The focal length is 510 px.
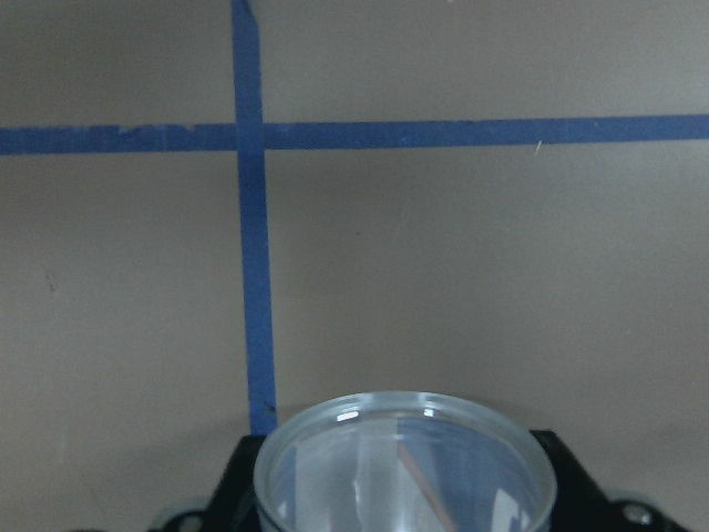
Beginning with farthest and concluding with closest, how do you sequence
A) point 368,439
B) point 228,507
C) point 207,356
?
point 207,356 → point 368,439 → point 228,507

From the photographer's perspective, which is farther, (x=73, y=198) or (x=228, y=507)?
(x=73, y=198)

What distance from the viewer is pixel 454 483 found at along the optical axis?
0.542 ft

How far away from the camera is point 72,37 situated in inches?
7.15

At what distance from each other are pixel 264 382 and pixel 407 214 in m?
0.08

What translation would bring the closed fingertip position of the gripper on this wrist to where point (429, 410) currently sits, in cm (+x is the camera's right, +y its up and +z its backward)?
(1.3, 0.8, -2.0)

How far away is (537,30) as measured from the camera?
19.7 cm

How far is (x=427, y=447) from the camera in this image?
167 mm

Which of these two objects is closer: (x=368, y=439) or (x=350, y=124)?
(x=368, y=439)

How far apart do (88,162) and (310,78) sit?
85 mm

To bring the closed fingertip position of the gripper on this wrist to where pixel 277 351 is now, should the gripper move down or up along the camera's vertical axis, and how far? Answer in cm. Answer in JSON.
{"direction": "up", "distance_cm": 2.7}

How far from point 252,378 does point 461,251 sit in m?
0.09

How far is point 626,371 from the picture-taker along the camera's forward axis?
7.99 inches

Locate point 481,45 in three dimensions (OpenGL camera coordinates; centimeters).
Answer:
(4.8, 8.4, -19.5)

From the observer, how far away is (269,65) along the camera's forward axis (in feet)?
0.62

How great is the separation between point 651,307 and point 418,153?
0.365 ft

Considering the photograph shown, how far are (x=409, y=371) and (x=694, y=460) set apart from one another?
12.3 centimetres

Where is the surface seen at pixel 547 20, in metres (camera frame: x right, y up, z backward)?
(0.074, 0.095, -0.197)

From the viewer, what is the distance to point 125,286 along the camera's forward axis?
185 mm

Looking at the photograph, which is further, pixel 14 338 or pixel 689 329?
pixel 689 329

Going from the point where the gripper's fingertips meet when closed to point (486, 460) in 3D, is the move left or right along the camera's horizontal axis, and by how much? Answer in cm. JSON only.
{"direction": "right", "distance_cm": 2.9}

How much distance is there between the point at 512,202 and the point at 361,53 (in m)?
0.08

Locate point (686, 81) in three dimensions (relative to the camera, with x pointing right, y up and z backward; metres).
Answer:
(0.131, 0.074, -0.203)

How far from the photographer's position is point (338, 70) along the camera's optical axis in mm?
190

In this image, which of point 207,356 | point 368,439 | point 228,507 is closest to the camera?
point 228,507

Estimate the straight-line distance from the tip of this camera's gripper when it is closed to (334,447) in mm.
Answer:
20

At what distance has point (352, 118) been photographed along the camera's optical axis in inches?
7.52
